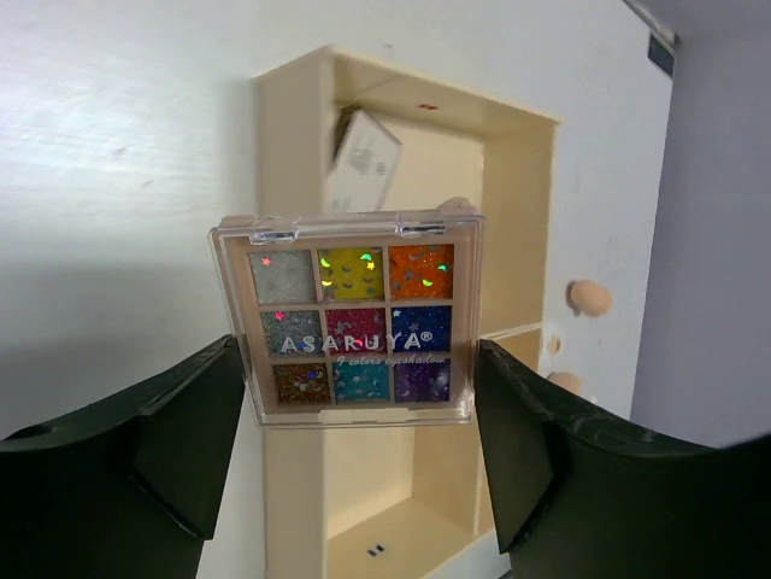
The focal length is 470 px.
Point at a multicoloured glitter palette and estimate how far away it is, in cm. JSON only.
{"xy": [349, 316], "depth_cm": 13.4}
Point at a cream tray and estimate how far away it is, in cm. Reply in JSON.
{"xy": [289, 157], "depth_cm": 25.9}
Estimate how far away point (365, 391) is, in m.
0.15
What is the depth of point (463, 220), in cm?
12.0
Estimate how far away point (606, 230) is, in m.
0.62
